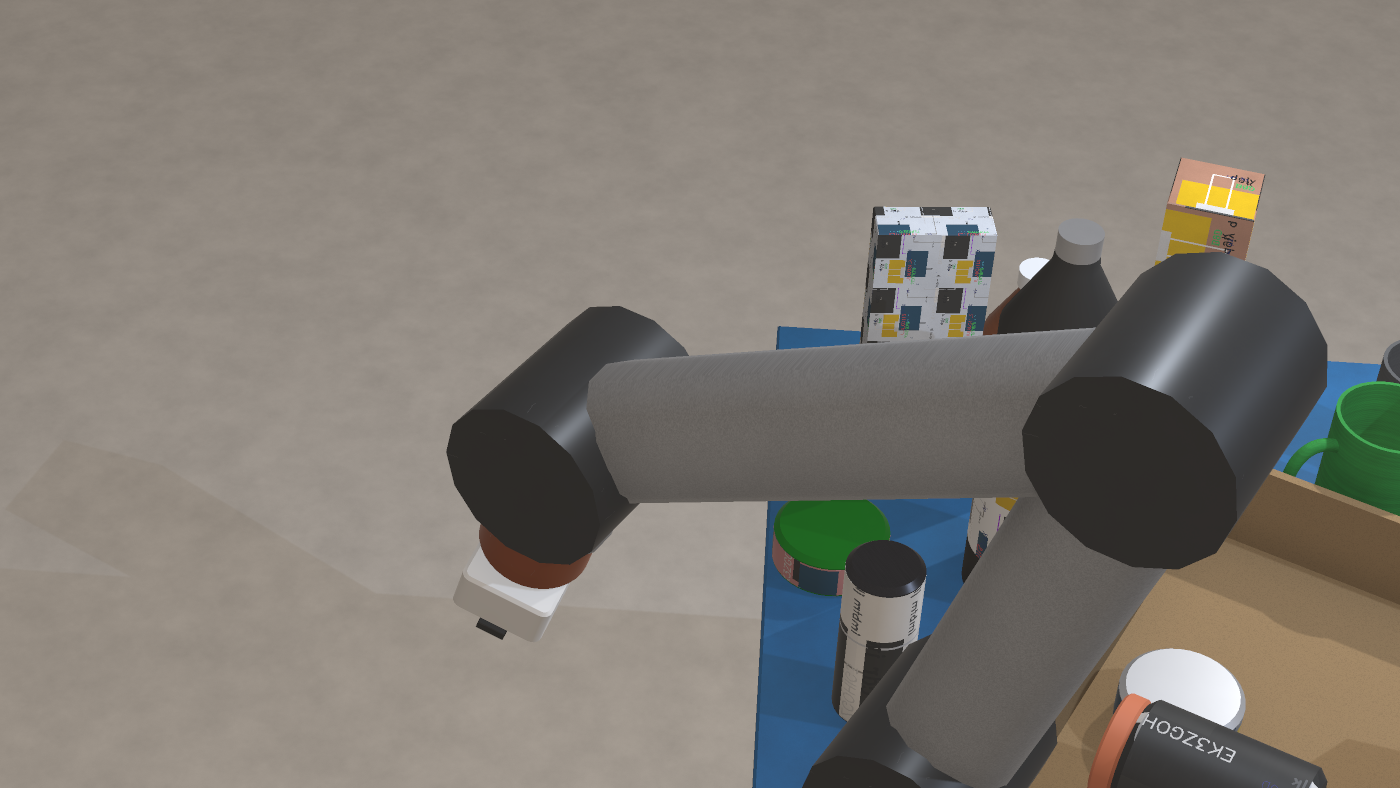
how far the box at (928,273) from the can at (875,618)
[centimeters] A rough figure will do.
Just about 36 centimetres.

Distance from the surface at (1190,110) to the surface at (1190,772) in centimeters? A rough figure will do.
Roughly 257 centimetres in a straight line.

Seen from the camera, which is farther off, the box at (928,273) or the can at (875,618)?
It's the box.

